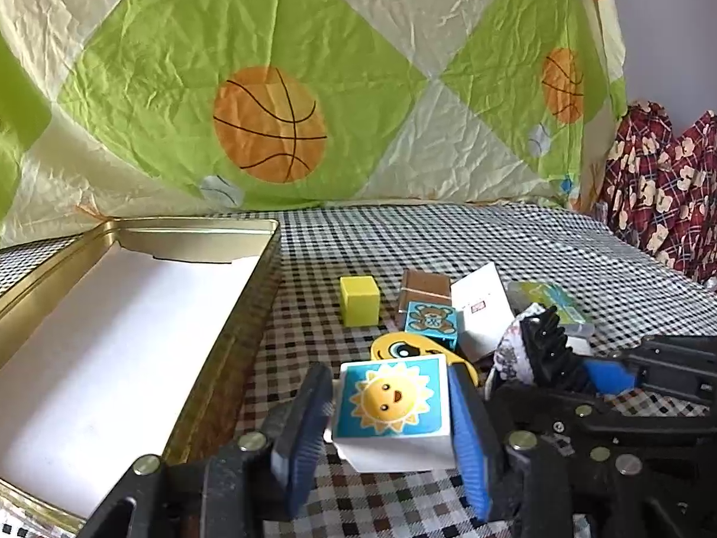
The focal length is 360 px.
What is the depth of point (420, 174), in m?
0.554
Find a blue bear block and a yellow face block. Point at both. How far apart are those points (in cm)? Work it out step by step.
Blue bear block: pixel (435, 321), depth ≈ 22.4 cm
Yellow face block: pixel (359, 296), depth ≈ 25.5 cm
Gap across the image ≈ 5.1 cm
Depth gap = 25.5 - 22.4 = 3.1 cm
Straight-line distance = √(gap across the image² + depth gap²) = √(5.1² + 3.1²) = 6.0 cm
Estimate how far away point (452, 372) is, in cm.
11.2
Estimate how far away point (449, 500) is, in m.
0.141
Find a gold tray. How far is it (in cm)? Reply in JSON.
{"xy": [215, 406], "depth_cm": 13.8}
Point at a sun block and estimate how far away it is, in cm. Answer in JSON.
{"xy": [392, 406], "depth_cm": 11.0}
